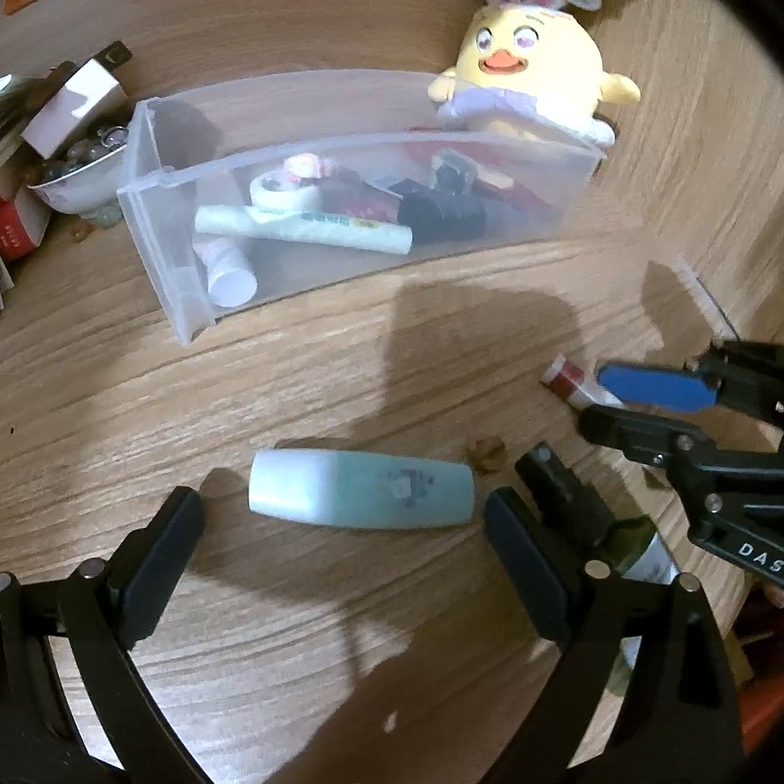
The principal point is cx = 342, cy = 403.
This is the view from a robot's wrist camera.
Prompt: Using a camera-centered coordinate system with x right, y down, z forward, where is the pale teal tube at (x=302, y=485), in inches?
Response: (-0.5, 1.1, 4.3)

